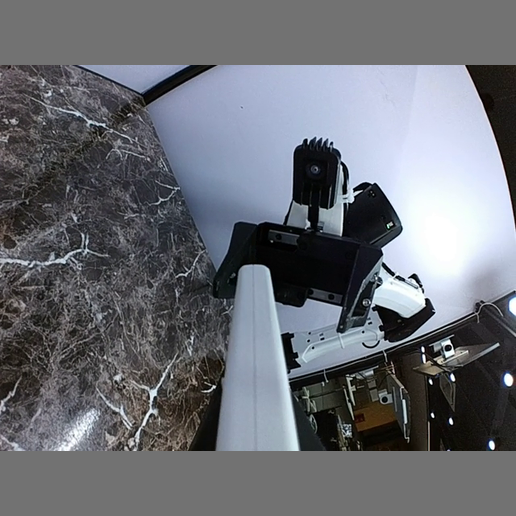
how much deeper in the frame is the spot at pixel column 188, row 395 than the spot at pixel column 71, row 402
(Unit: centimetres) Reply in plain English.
The distance from the camera to the spot at pixel column 188, row 395 exceeds that to the spot at pixel column 71, row 402 by 19 centimetres.

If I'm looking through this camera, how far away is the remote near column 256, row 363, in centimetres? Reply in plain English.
The image puts the remote near column 256, row 363 at a depth of 7 centimetres.

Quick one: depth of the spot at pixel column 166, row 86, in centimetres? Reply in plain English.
From where the picture was taken, the spot at pixel column 166, row 86 is about 67 centimetres away.

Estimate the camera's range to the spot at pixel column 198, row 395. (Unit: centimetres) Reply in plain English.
The spot at pixel column 198, row 395 sits 44 centimetres from the camera.

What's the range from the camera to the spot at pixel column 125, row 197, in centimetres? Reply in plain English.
In this image, the depth of the spot at pixel column 125, row 197 is roughly 45 centimetres.

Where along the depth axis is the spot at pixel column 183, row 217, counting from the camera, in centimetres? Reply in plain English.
The depth of the spot at pixel column 183, row 217 is 64 centimetres.

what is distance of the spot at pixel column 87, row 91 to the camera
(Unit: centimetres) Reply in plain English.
From the viewpoint of this photo, the spot at pixel column 87, row 91 is 40 centimetres away.

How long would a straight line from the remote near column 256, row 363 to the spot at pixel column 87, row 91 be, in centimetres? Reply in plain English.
The distance of the remote near column 256, row 363 from the spot at pixel column 87, row 91 is about 58 centimetres.

